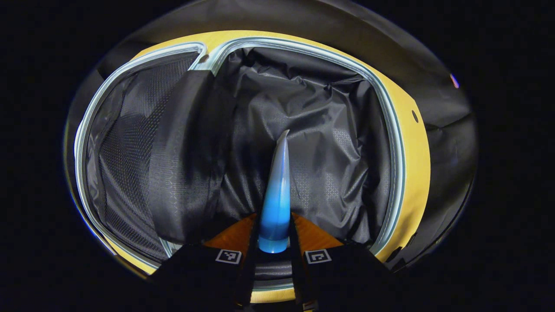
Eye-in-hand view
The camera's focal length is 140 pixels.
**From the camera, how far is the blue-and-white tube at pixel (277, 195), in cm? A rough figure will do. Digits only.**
12

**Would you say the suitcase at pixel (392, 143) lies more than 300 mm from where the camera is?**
No.

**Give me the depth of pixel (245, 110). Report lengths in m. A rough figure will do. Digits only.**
0.14

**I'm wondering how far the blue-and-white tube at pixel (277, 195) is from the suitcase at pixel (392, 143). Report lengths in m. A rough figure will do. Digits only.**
0.15

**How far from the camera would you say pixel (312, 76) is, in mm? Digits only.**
165

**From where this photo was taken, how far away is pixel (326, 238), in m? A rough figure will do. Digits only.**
0.08

